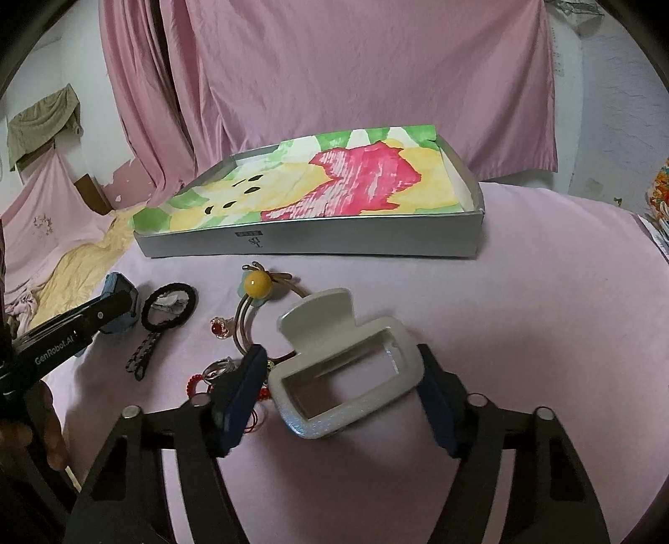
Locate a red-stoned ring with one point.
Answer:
(218,329)

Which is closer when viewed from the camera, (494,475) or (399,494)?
(494,475)

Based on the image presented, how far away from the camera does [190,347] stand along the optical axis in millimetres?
149

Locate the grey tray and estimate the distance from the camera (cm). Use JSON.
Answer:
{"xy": [335, 239], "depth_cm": 17.1}

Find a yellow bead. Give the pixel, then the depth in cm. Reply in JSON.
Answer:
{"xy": [256, 285], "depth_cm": 15.4}

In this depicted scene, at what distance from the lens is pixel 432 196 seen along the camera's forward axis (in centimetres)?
22.6

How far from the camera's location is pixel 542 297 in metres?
0.13

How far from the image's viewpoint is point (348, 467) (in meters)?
0.09

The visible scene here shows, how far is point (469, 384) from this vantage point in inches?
4.23

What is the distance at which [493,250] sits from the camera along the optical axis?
168mm

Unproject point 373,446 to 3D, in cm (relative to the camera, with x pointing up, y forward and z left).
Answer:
(-7.3, 9.6, -1.7)

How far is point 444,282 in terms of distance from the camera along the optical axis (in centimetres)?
15.6

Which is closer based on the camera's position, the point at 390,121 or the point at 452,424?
the point at 452,424

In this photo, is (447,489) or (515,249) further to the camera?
(515,249)

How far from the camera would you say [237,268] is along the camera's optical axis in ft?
0.65

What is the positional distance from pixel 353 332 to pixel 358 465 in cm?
6.1

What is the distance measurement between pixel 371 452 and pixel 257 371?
0.06 metres

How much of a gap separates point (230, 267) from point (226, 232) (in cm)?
3.2

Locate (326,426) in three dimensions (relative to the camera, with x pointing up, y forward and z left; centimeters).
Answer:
(-5.2, 8.3, 0.3)

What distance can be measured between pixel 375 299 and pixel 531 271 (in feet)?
0.39
